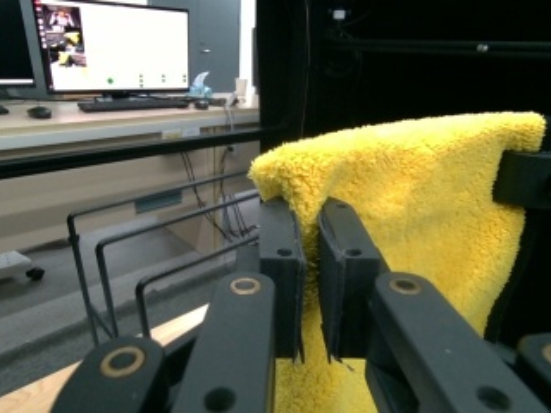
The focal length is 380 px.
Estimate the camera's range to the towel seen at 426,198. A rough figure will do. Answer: The towel seen at 426,198 sits about 15 centimetres away.
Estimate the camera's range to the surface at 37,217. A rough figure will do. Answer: The surface at 37,217 sits about 126 centimetres away.
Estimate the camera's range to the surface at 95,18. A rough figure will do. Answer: The surface at 95,18 sits about 146 centimetres away.
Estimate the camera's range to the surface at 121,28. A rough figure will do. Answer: The surface at 121,28 sits about 153 centimetres away.
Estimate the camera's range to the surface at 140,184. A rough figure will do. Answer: The surface at 140,184 sits about 148 centimetres away.
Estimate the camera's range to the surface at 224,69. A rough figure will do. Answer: The surface at 224,69 sits about 494 centimetres away.
